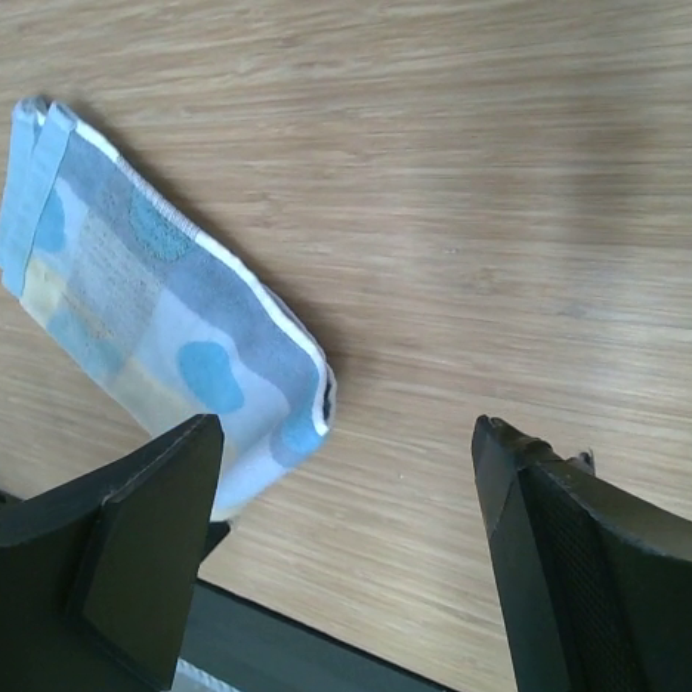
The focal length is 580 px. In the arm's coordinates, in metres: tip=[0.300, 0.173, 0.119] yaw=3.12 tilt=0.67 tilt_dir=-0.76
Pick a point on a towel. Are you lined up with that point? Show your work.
Towel: pixel (167, 321)
Spot straight below the gripper: (482, 301)
Gap right in the image: about -0.165 m
Gap up in the image: about -0.038 m
Image right, in the arm's axes = (cos(yaw), sin(yaw)) = (cos(3.12), sin(3.12)) = (-1.000, 0.022)
Image up, in the arm's axes = (-sin(yaw), cos(yaw)) = (-0.022, -1.000)
Move = gap right * image right + gap up * image up = -0.165 * (-1.000, 0.022) + (-0.038) * (-0.022, -1.000) = (0.166, 0.034) m
Target = tip + move = (0.300, 0.173) + (0.166, 0.034) = (0.466, 0.207) m
Length of the move = sqrt(0.166^2 + 0.034^2) = 0.169 m
Lined up (within 0.02 m)? 0.169 >= 0.02, so no
